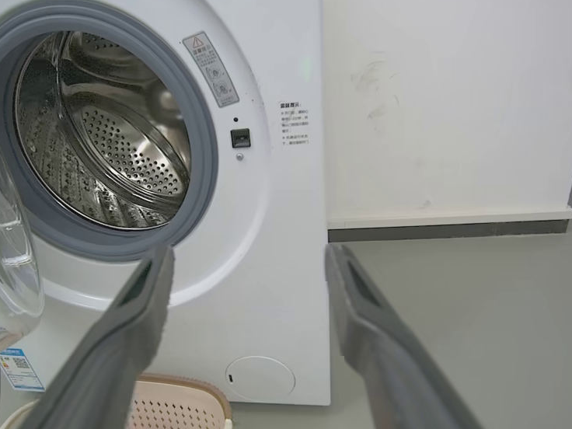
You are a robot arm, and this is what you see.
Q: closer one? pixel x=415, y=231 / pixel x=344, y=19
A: pixel x=344, y=19
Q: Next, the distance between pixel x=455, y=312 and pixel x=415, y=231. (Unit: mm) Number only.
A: 324
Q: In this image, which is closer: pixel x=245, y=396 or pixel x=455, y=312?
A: pixel x=245, y=396
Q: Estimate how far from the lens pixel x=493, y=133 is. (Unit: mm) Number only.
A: 1046
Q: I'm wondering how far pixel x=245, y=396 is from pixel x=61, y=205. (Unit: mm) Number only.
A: 447
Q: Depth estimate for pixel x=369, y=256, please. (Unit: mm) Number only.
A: 1101
